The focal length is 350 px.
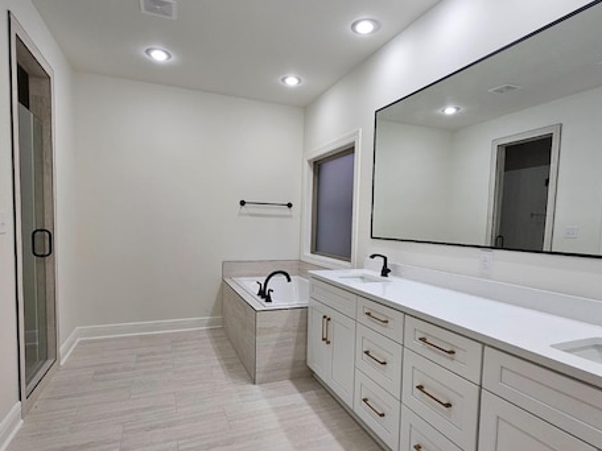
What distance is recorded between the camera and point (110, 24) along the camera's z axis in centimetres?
265

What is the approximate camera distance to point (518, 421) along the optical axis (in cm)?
104

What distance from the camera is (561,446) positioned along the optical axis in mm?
914

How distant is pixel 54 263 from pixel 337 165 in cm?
262

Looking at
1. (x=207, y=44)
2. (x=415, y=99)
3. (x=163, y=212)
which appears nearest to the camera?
(x=415, y=99)

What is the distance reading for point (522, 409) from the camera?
103 centimetres

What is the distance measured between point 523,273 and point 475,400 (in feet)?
2.53

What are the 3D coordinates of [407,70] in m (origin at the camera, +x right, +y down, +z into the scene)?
(0.73, -1.05, 2.50)

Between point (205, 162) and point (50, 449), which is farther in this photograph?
point (205, 162)

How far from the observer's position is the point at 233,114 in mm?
3973

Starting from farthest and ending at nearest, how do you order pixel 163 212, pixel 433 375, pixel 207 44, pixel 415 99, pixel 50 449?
1. pixel 163 212
2. pixel 207 44
3. pixel 415 99
4. pixel 50 449
5. pixel 433 375

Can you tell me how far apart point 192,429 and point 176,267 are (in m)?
2.05

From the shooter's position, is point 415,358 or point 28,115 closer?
point 415,358

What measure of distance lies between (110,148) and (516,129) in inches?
135

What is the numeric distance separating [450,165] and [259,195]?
2347 millimetres

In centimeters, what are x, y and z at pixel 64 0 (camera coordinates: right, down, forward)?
(-149, -141, 240)

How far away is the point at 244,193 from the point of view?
13.2 ft

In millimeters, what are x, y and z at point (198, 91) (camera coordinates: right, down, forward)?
(-1059, -1375, 3847)

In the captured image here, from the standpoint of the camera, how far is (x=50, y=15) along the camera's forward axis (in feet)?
8.45

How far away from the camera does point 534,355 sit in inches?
39.3

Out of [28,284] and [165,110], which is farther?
[165,110]

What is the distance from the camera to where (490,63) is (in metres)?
1.89

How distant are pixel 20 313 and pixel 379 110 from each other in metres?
2.72
